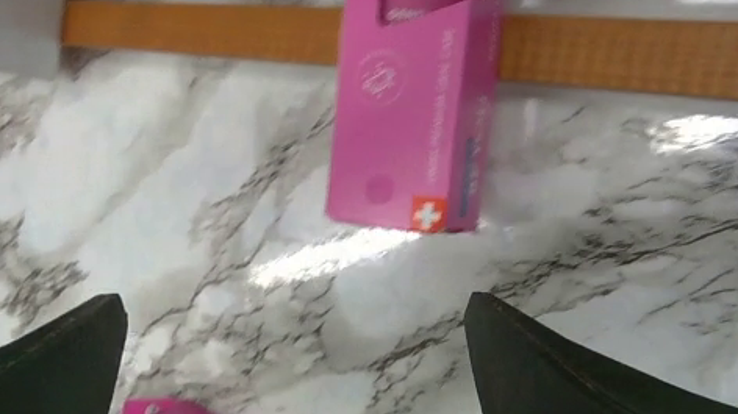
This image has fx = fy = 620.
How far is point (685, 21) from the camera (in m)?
0.16
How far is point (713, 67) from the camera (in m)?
0.16
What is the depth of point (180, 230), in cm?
28.3
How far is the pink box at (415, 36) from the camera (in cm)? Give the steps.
True span ≈ 4.6 cm
Edges: (342, 28), (497, 45)
Apparent span = sqrt((497 - 342)^2 + (45 - 28)^2) = 156 px
Distance from the camera = focal length * true span / apparent span = 620 * 4.6 / 156 = 18.3 cm
